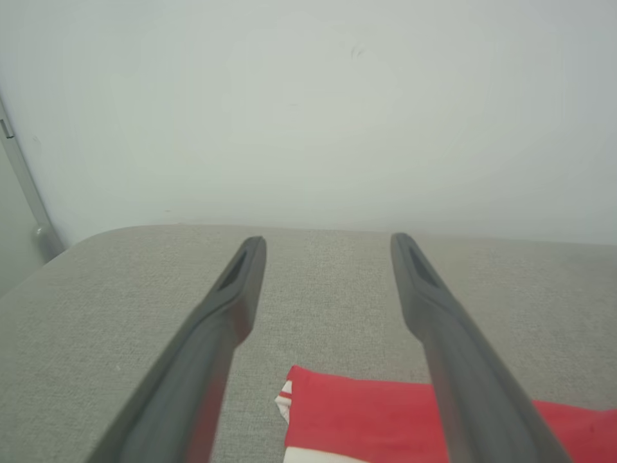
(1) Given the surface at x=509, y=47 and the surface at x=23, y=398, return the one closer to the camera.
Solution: The surface at x=23, y=398
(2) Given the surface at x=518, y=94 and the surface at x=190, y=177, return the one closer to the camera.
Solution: The surface at x=518, y=94
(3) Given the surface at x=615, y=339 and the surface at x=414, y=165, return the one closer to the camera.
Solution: The surface at x=615, y=339
